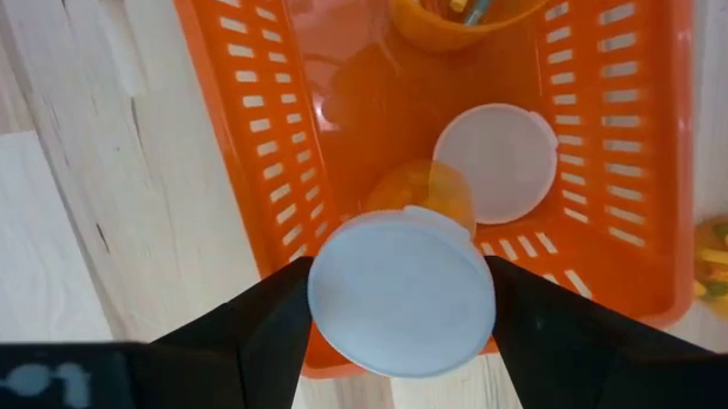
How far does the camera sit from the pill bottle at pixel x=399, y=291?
0.079 m
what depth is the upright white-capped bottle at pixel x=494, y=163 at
0.141 m
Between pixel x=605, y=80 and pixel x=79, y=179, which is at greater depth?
Pixel x=79, y=179
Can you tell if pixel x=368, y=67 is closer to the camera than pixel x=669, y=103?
No
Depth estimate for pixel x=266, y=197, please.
0.106 m
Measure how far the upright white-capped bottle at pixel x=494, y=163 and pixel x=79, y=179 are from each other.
0.172 m
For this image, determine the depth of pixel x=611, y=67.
0.105 m
